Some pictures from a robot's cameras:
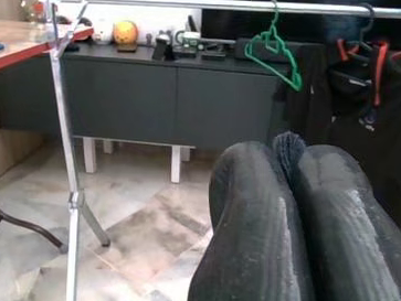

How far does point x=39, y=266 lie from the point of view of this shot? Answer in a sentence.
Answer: The photo places point x=39, y=266 at a depth of 1.36 metres.
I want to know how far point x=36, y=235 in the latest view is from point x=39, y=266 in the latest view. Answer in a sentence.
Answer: Point x=36, y=235 in the latest view and point x=39, y=266 in the latest view sit about 0.18 metres from each other.
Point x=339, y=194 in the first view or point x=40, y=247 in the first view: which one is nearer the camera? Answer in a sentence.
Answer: Looking at point x=339, y=194 in the first view and point x=40, y=247 in the first view, the camera sits closer to point x=339, y=194 in the first view.
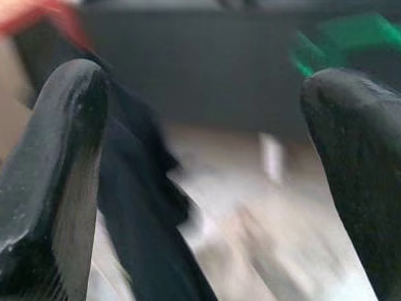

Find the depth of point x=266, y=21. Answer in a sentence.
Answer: In this image, the depth of point x=266, y=21 is roughly 0.80 metres.
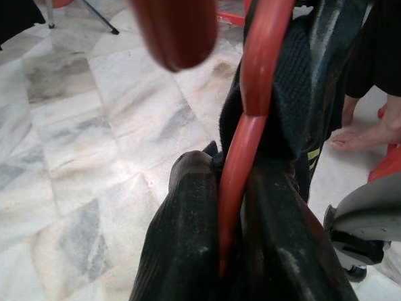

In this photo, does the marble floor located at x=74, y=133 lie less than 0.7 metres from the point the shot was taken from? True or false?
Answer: False.
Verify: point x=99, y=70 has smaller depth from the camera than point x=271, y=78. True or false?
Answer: False.
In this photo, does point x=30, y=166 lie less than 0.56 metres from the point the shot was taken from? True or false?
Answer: False.
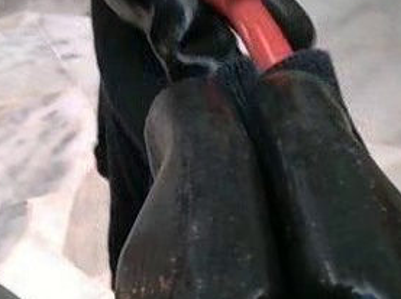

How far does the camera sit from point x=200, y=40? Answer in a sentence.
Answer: The distance from the camera to point x=200, y=40 comes out to 0.11 metres.
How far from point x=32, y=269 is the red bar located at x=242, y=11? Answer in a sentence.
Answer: Going straight from the red bar located at x=242, y=11 to point x=32, y=269 covers 1.01 metres.
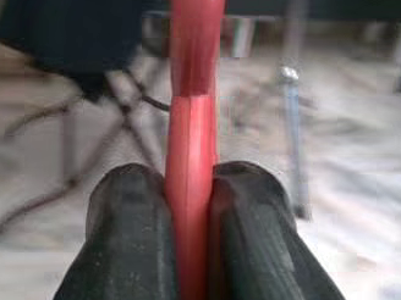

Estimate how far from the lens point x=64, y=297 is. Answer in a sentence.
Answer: Along the camera's viewing axis, point x=64, y=297 is 0.06 metres out.
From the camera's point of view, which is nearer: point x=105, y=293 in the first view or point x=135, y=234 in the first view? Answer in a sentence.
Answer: Comparing point x=105, y=293 in the first view and point x=135, y=234 in the first view, the smaller distance from the camera belongs to point x=105, y=293 in the first view.
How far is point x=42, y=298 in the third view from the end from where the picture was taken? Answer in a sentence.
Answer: From the look of it, point x=42, y=298 in the third view from the end is 0.81 metres from the camera.
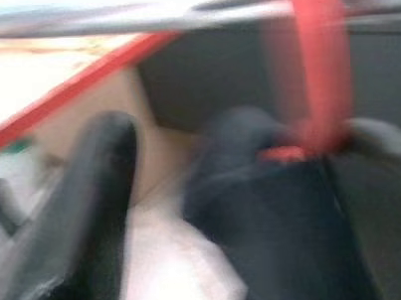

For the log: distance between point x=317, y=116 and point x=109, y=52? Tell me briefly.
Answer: Straight-line distance, point x=317, y=116 to point x=109, y=52: 0.37 metres.
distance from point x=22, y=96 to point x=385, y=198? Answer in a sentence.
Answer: Going straight from point x=22, y=96 to point x=385, y=198 covers 0.37 metres.
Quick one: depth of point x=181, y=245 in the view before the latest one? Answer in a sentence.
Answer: The camera is separated from point x=181, y=245 in the view before the latest one by 0.08 metres.
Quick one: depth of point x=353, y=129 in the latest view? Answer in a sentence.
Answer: The camera depth at point x=353, y=129 in the latest view is 0.09 metres.
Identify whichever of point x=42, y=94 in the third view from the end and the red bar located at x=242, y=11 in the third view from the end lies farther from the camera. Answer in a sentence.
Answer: Checking point x=42, y=94 in the third view from the end against the red bar located at x=242, y=11 in the third view from the end, the farther from the camera turns out to be point x=42, y=94 in the third view from the end.
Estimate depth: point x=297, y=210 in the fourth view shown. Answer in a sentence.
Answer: The distance between the lens and point x=297, y=210 in the fourth view shown is 0.07 metres.
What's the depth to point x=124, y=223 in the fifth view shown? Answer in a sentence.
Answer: Point x=124, y=223 in the fifth view shown appears at a camera distance of 0.07 metres.
